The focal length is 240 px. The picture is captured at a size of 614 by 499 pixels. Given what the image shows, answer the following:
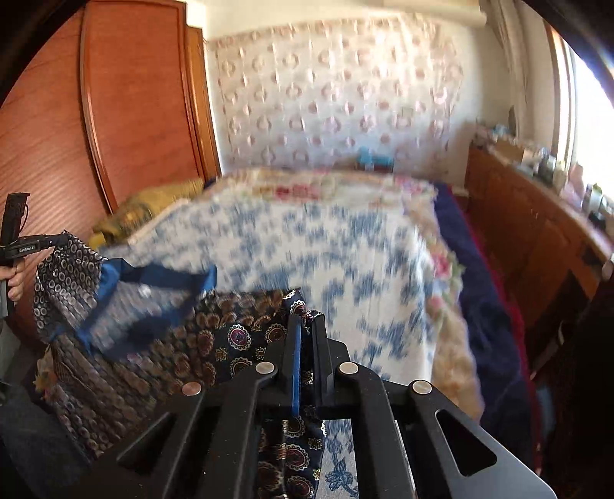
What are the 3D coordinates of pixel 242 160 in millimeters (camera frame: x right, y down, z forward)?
(-657, -1140, 2351)

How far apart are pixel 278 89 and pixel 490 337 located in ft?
7.756

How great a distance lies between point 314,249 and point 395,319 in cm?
16.3

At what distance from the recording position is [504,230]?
4.103 ft

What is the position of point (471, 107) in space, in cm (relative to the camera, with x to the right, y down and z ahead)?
(147.0, -142.4, 142.8)

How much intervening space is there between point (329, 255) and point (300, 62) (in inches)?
86.48

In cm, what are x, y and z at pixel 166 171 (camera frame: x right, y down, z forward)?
(-77.3, -54.3, 113.0)

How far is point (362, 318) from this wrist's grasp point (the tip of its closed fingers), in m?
0.145

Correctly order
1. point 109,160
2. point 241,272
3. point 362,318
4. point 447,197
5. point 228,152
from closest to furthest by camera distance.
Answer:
point 362,318 < point 241,272 < point 109,160 < point 447,197 < point 228,152

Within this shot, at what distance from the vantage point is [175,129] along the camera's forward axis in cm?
110.9

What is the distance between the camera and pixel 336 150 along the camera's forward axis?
2.075 m

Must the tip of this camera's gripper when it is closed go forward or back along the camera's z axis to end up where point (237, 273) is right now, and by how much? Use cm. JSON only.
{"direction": "forward", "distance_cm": 20.3}

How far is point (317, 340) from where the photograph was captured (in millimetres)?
94

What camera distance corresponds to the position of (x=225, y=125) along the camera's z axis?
213.0 centimetres

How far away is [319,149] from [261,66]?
3.365 feet

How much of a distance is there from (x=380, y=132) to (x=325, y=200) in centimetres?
122.6

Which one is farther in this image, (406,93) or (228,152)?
(228,152)

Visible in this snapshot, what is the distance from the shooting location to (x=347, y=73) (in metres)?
1.586

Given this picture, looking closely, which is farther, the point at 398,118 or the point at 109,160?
the point at 398,118

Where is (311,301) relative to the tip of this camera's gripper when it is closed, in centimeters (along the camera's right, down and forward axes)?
(0.6, 0.2, 15.2)

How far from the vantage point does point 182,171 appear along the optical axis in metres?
1.259

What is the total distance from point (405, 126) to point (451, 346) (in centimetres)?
198.4

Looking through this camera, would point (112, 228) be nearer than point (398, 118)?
Yes

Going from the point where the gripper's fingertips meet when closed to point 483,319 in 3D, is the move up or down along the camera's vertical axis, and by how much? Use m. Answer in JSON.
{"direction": "down", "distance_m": 0.109}

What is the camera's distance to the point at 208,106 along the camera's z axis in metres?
1.964

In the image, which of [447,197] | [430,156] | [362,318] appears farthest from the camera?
[430,156]

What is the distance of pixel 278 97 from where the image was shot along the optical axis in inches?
73.00
